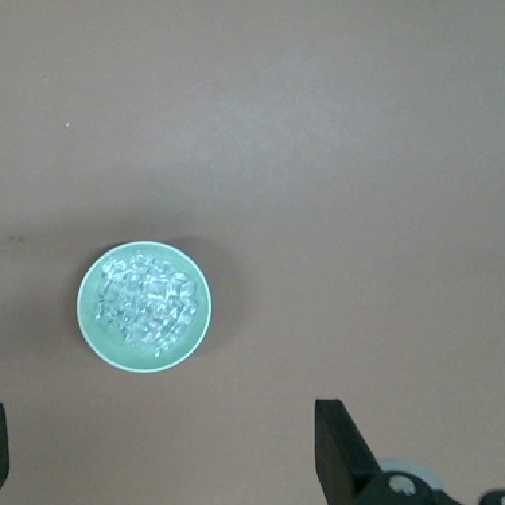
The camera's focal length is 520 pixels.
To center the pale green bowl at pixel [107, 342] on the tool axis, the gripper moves 7.7 centimetres to the left and 11.0 centimetres down.
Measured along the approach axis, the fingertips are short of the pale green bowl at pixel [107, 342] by 36.6 centimetres.
